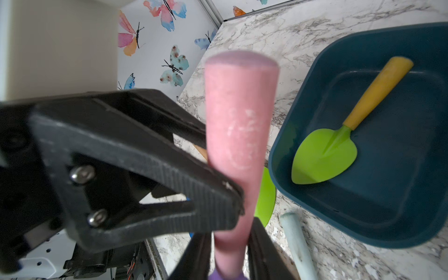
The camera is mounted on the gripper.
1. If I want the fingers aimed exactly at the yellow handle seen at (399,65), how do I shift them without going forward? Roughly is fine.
225 mm right and 77 mm up
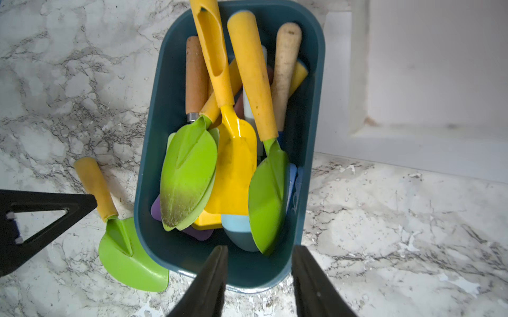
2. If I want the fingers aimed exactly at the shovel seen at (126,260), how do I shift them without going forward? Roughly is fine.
160 mm left and 117 mm down
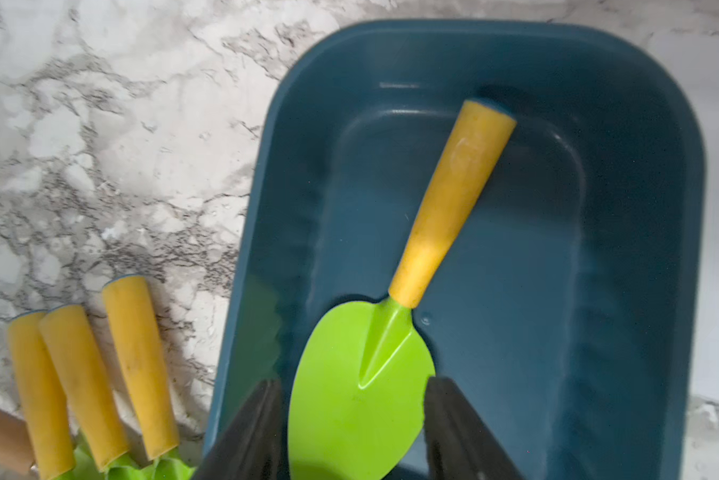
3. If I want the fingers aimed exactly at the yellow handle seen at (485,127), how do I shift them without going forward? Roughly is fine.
62 mm right and 43 mm up
